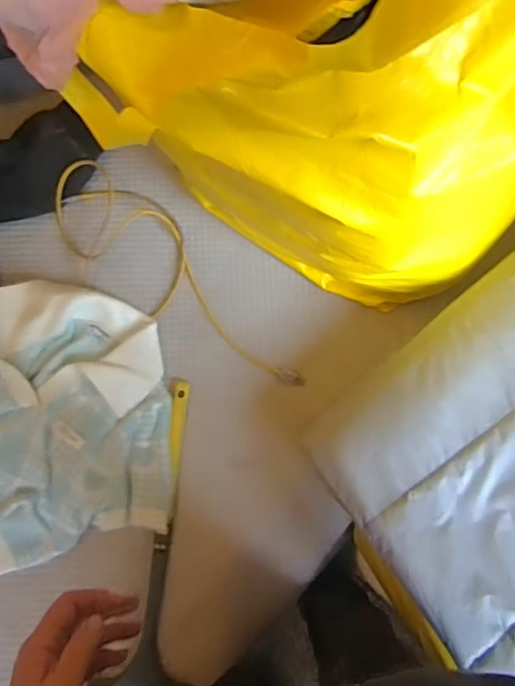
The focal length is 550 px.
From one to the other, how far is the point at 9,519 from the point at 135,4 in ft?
2.312

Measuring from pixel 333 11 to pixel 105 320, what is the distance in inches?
24.39

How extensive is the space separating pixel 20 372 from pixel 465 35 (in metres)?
0.713

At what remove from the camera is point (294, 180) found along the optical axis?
480 mm

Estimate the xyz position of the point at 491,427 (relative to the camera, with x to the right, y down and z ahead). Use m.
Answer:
(0.278, 0.099, 0.659)

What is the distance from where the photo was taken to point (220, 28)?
1.270ft

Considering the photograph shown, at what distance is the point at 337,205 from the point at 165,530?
0.534m

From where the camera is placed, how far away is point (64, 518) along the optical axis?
81.7 cm

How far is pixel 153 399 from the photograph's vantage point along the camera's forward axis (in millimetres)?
840

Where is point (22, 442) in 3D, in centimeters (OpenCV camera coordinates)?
(-33.6, 14.0, 81.7)

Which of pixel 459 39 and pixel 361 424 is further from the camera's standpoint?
pixel 361 424

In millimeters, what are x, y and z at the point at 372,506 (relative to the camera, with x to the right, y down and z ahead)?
(136, 191, 662)

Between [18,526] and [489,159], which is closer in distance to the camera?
[489,159]

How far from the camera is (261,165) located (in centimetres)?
47.0

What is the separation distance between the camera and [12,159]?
877mm

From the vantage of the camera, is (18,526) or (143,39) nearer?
(143,39)

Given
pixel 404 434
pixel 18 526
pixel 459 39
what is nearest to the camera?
pixel 459 39

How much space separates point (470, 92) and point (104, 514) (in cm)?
71.5

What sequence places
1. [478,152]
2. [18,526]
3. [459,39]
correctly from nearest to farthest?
[459,39] < [478,152] < [18,526]

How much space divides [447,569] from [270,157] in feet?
1.591

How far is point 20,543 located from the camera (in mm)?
821

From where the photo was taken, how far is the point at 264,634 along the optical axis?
80.4 centimetres

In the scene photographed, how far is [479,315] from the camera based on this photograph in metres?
0.720
